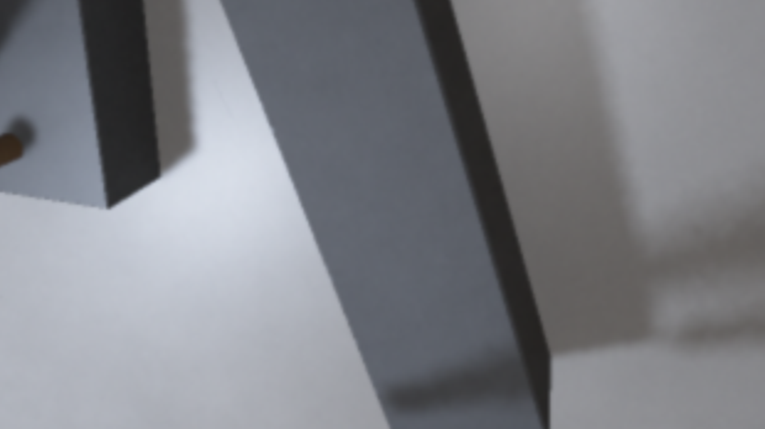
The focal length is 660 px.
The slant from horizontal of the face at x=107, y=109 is 89°.
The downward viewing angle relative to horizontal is 63°.
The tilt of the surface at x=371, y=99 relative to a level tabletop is 0°.
